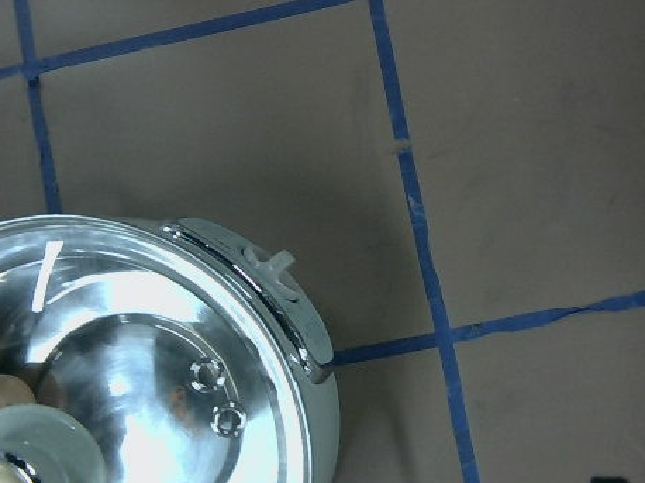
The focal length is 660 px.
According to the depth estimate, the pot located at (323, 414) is 0.33 meters from the camera.
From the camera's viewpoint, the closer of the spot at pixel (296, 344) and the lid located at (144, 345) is the spot at pixel (296, 344).
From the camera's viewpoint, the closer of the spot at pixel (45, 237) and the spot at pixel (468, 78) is the spot at pixel (45, 237).
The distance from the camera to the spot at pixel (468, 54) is 0.43 meters.
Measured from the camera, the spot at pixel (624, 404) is 0.41 meters away.
